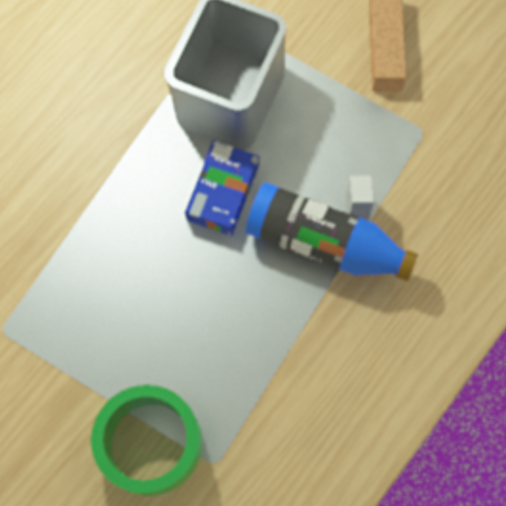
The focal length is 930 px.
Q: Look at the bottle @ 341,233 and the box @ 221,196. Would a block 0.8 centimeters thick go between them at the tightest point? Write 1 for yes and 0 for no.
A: 1
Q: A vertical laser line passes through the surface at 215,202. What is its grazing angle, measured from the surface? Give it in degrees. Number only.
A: 90
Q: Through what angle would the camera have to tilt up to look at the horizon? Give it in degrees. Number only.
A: 71
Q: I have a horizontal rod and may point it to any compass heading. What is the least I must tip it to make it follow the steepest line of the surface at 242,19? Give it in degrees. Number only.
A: 90
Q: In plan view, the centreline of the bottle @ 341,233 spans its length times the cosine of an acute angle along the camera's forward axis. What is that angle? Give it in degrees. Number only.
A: 64
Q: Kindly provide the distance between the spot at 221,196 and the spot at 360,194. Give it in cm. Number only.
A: 14.0
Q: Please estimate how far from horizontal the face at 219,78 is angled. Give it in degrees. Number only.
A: 0
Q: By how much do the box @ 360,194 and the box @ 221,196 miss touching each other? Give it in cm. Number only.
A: 9.6
